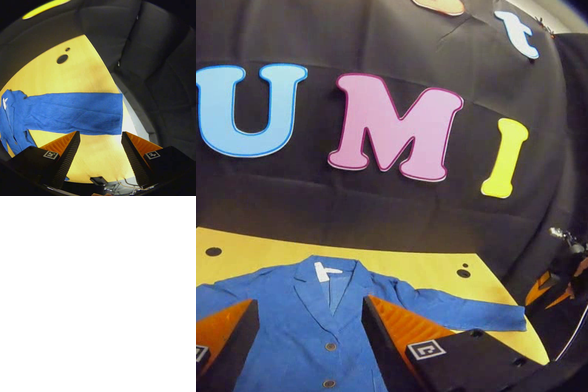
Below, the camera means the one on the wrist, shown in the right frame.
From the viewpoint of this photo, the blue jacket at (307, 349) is 14.2in away.
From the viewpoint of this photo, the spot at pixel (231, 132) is 20.8in away.
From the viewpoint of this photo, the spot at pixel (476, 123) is 26.3in away.
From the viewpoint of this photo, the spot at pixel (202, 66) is 16.2in away.
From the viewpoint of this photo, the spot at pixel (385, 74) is 22.1in away.
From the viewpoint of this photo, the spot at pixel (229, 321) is 3.3in away.
